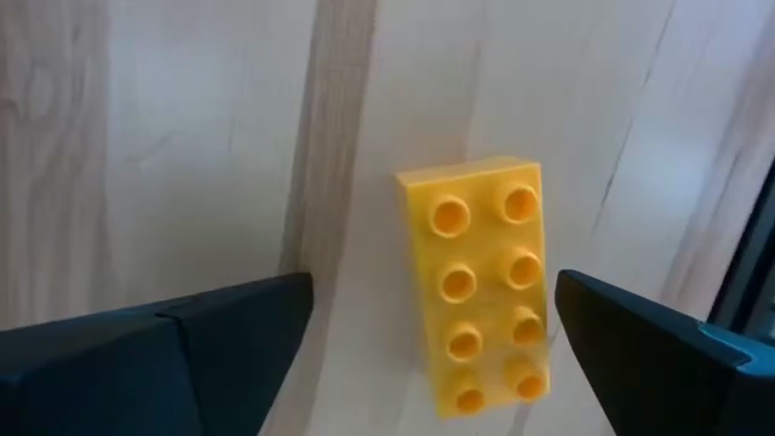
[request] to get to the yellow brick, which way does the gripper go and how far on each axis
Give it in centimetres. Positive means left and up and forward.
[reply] [-1.0, 1.2, -1.9]
